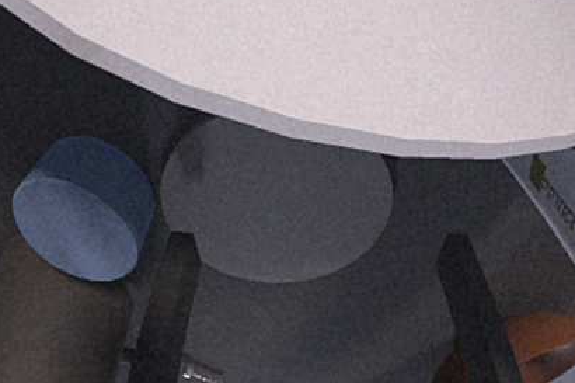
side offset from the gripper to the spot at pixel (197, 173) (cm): left: 4
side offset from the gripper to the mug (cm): left: 11
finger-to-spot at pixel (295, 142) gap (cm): 4
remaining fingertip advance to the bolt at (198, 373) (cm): 1
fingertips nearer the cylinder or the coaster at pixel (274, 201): coaster
